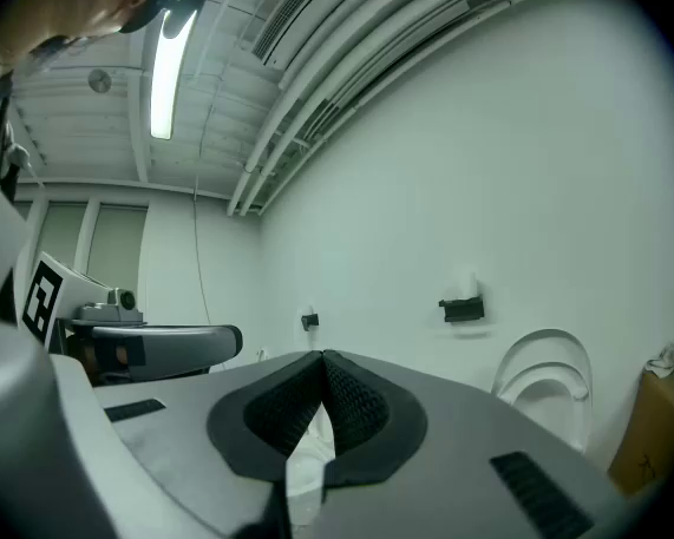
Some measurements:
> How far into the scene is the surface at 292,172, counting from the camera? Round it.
It's about 170 cm away.
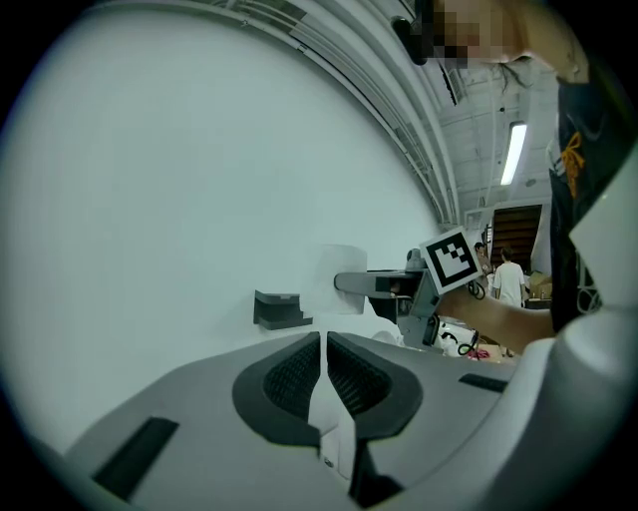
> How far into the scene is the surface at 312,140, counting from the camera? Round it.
It's about 57 cm away.
